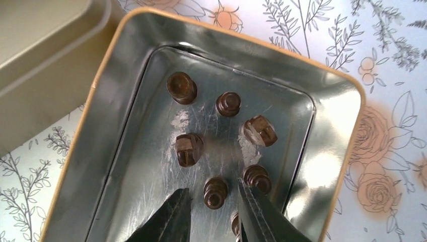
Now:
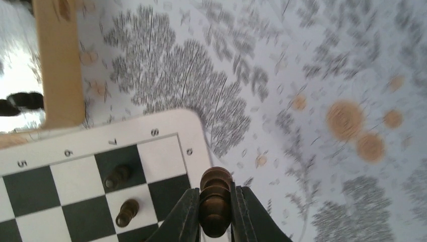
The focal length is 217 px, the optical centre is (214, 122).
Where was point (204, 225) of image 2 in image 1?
on the gripper
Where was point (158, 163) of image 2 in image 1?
out of view
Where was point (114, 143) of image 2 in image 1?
out of view
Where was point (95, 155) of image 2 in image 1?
out of view
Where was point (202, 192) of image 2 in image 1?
on the gripper
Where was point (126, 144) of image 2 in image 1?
out of view
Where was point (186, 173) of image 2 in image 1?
out of view
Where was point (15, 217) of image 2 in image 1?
out of view
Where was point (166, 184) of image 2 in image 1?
out of view
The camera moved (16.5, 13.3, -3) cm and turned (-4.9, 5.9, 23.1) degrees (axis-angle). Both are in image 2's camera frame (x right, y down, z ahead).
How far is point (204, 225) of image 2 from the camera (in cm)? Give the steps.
In image 1: it moves with the camera, so can't triangulate
Depth ≈ 8.3 cm
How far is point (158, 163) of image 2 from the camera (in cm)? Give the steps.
In image 1: out of view, so can't triangulate
Depth ≈ 19.3 cm
